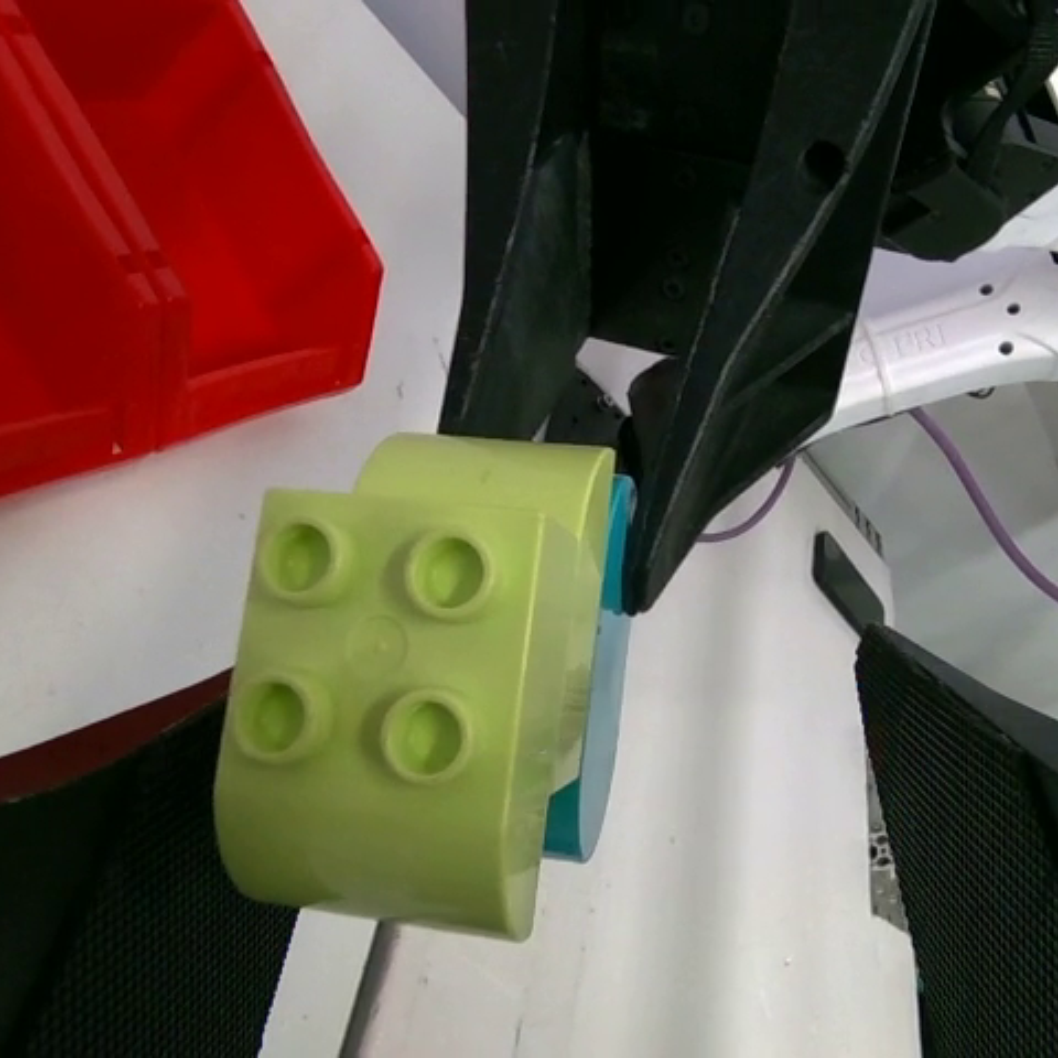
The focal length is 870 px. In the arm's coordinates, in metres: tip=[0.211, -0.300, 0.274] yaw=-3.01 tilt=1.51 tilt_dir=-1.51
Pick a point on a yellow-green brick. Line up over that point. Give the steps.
Yellow-green brick: pixel (413, 706)
Spot straight below the gripper: (23, 855)
Offset right in the picture ~ -0.056 m (measured in the arm's xy plane; from this camera angle, the point appears right of the landing spot)
Offset up in the picture ~ -0.038 m (measured in the arm's xy plane; from this camera angle, the point appears above the landing spot)
Picture right, in the arm's axes = (cos(yaw), sin(yaw)) = (cos(-3.01), sin(-3.01)) = (-0.991, -0.131)
Picture up, in the arm's axes = (-sin(yaw), cos(yaw)) = (0.131, -0.991)
Move = offset right * picture right + offset up * picture up = -0.056 * (-0.991, -0.131) + (-0.038) * (0.131, -0.991) = (0.051, 0.045) m
Target = tip + move = (0.211, -0.300) + (0.051, 0.045) = (0.262, -0.255) m
Length of the move = sqrt(0.051**2 + 0.045**2) = 0.068 m
Lined up before the move (within 0.02 m)? 0.068 >= 0.02, so no
